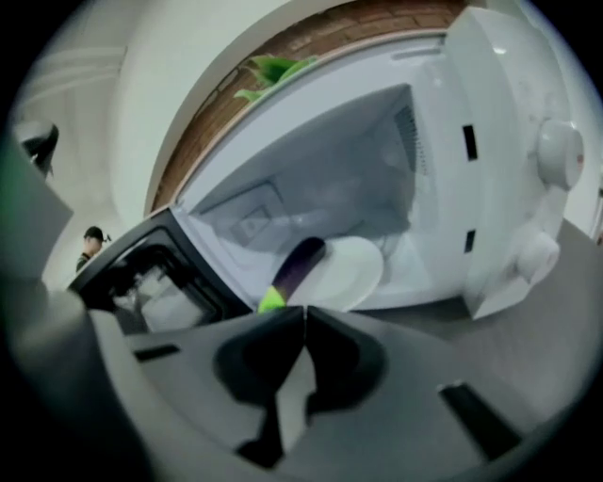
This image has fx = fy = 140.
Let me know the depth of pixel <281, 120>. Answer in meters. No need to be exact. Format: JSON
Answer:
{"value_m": 0.08}
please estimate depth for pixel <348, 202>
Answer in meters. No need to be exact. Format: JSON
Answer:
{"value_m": 0.33}
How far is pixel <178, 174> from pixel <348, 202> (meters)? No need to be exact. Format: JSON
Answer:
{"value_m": 0.97}
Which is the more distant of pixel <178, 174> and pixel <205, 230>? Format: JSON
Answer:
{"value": "pixel <178, 174>"}
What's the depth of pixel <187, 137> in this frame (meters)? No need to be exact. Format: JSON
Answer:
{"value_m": 0.50}
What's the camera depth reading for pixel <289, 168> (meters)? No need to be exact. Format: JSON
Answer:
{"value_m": 0.33}
